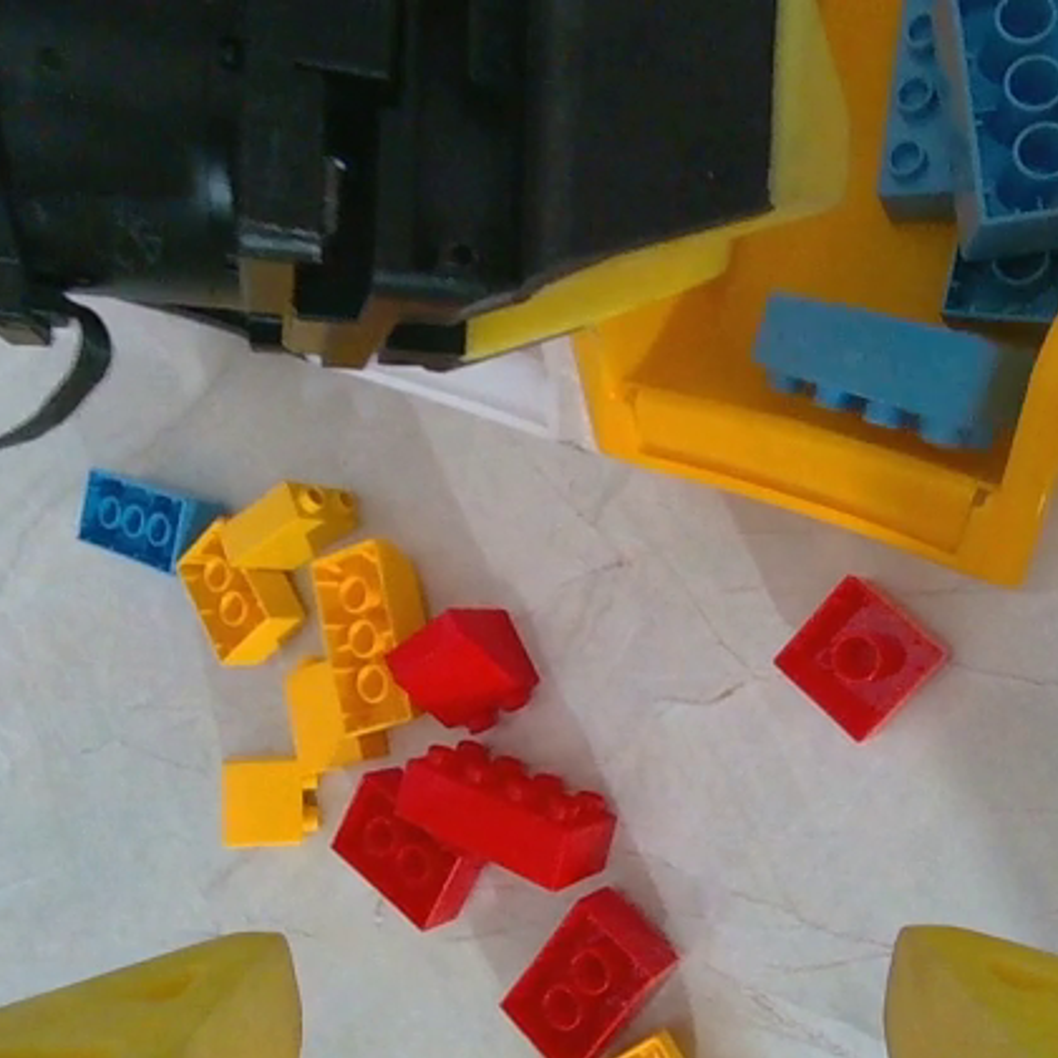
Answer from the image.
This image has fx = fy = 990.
Query: How long is the yellow brick at [295, 517] please?
Result: 0.048 metres.
Query: Of the two, the red two-stud brick at [603, 963] and the yellow brick at [295, 517], which one is farther back?
Result: The yellow brick.
Query: To grasp the red two-stud brick at [603, 963], what opening width is needed?
Result: 0.033 metres.
Query: What's the span of the red two-stud brick at [603, 963] along its longest direction?
Result: 0.051 metres.
